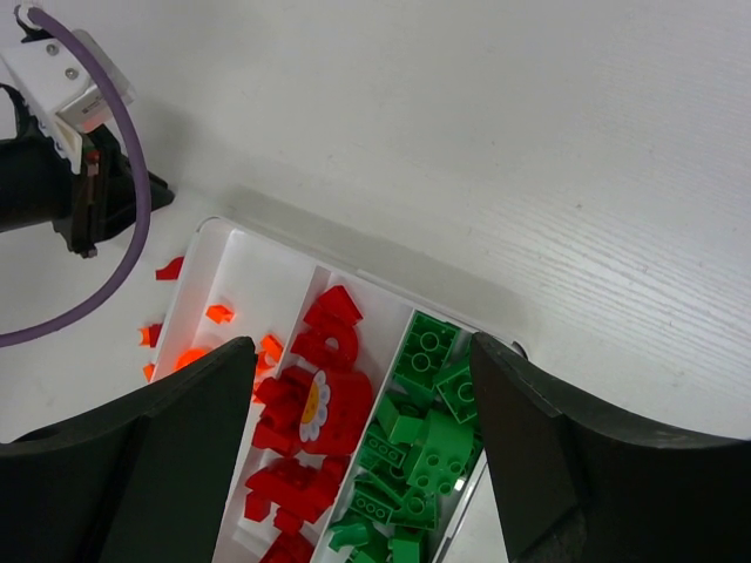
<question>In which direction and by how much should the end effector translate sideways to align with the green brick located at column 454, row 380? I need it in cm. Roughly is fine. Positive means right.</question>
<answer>6</answer>
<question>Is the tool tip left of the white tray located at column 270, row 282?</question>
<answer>Nope.</answer>
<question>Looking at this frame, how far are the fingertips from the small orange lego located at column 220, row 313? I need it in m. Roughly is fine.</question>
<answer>0.27</answer>
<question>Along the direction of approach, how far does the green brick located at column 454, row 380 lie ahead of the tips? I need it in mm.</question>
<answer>68</answer>
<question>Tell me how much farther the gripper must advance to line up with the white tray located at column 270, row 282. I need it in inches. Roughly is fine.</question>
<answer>7</answer>
